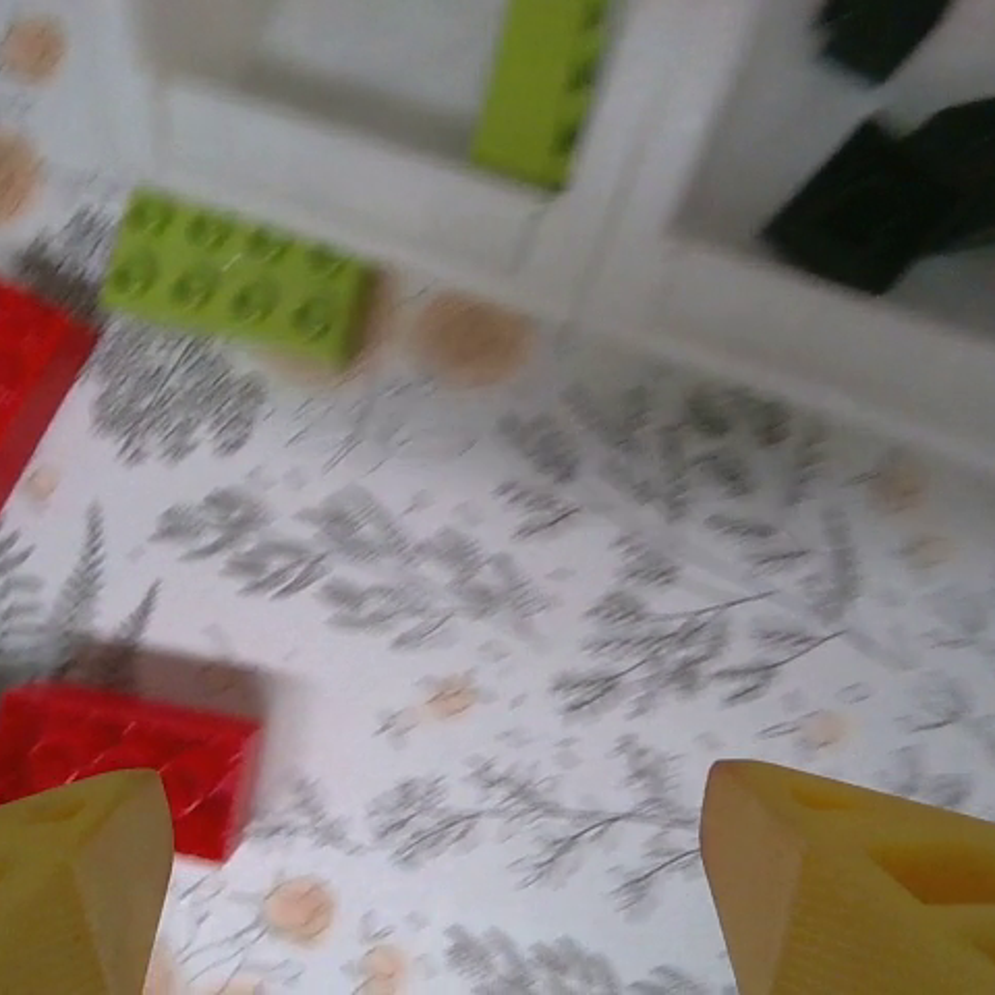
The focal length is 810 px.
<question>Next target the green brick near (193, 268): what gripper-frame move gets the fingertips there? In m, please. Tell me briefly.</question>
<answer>0.059 m left, 0.038 m up and 0.141 m forward in the hand's frame.</answer>
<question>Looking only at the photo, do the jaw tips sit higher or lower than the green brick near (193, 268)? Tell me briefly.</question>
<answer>The jaw tips are lower in the photo.</answer>
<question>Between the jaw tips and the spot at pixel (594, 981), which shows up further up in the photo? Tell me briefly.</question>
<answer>The jaw tips are further up in the photo.</answer>
